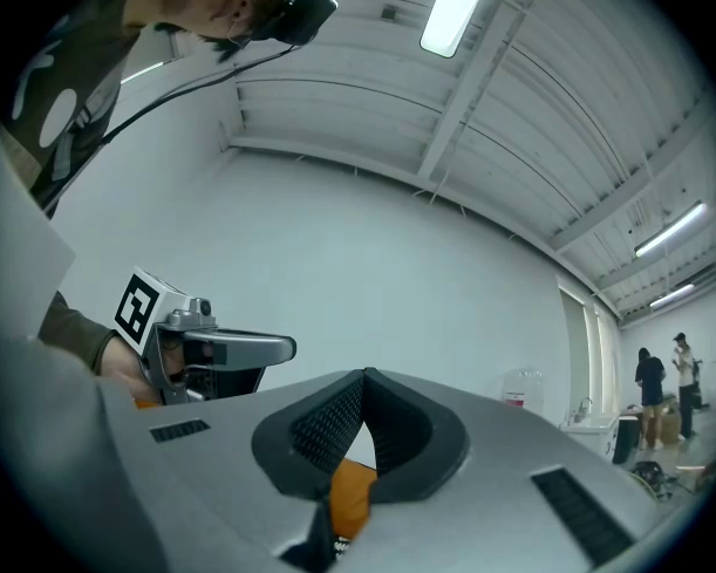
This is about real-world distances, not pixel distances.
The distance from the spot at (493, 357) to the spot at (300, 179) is 205.4 cm.
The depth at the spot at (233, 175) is 126.8 cm.
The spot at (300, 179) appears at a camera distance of 134.6 cm.
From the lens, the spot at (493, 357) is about 101.1 cm away.
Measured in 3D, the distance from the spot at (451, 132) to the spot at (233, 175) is 182.4 cm.
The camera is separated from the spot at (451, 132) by 90.2 cm.
